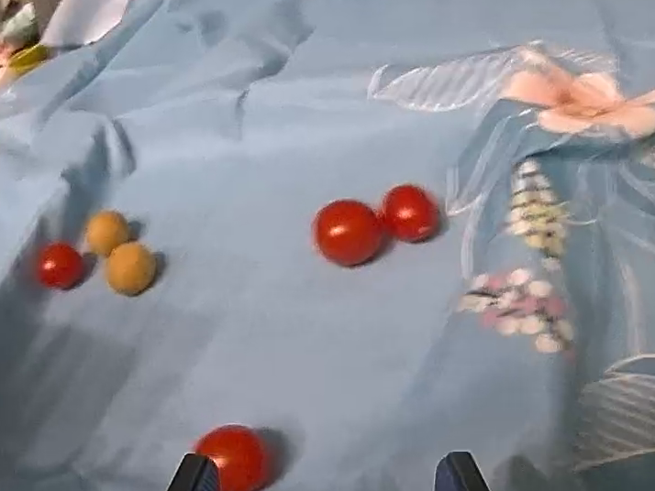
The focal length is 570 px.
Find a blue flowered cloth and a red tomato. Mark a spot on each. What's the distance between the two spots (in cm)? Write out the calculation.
Blue flowered cloth: at (296, 54), depth ≈ 39.8 cm
Red tomato: at (240, 455), depth ≈ 19.0 cm
Difference in the image plane ≈ 25.1 cm
Depth difference = 39.8 - 19.0 = 20.8 cm
Total distance = sqrt(difference in the image plane^2 + depth difference^2) = sqrt(25.1^2 + 20.8^2) = 32.6 cm
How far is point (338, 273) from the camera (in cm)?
26.0
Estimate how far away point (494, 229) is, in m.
0.23
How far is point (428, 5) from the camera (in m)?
0.43
